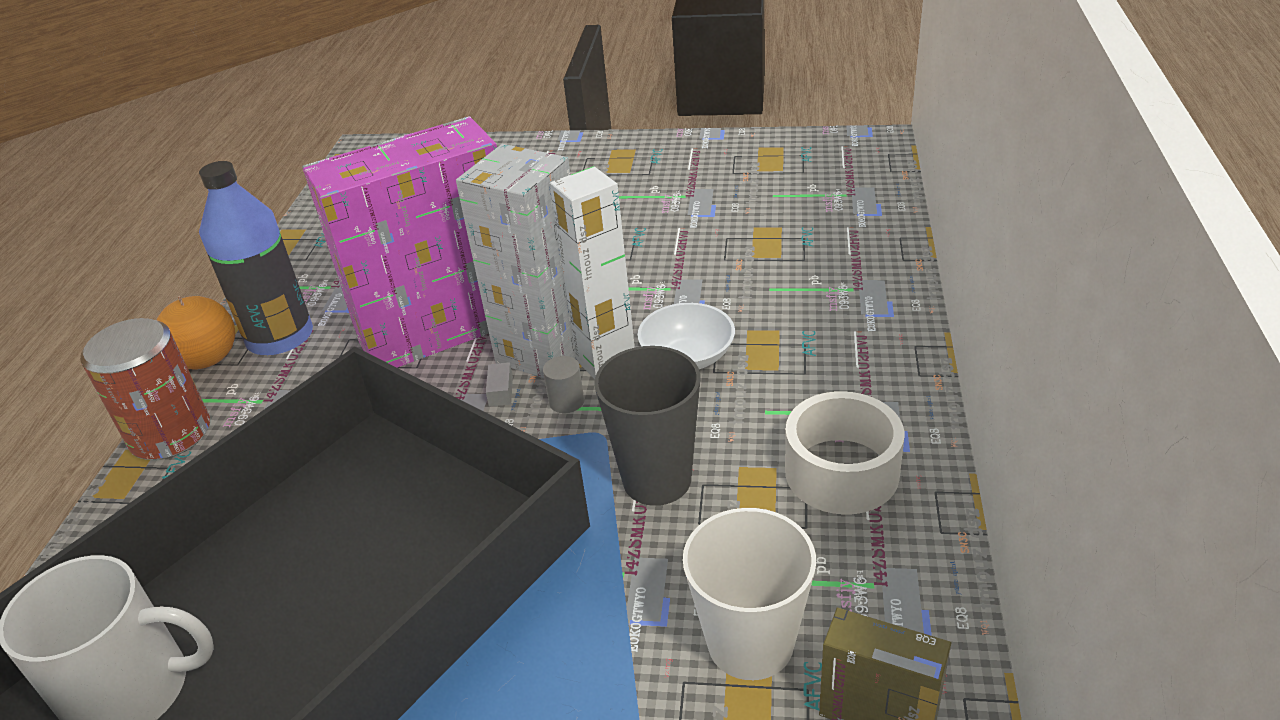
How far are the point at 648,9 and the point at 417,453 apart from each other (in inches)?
123.62

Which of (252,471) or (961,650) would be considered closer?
(961,650)

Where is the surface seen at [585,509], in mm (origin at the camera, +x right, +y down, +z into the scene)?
(-43, 117, 807)

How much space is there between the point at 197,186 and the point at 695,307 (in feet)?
7.85

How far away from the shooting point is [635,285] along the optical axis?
107.6cm

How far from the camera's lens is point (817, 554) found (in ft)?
2.57

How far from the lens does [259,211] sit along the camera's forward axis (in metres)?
0.96

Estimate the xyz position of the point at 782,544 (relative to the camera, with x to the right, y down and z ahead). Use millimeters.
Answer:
(97, 126, 701)

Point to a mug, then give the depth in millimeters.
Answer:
(111, 662), 666 millimeters

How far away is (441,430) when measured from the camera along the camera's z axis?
0.88 m

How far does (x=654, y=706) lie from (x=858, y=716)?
135 mm

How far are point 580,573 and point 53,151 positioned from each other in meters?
3.10

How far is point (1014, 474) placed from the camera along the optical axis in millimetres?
696

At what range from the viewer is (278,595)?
0.79 metres

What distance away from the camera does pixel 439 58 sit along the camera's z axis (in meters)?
3.52

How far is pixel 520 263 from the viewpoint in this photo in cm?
88.8

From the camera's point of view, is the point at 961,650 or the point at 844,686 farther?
the point at 961,650

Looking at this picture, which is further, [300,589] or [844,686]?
[300,589]

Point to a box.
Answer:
[880,670]
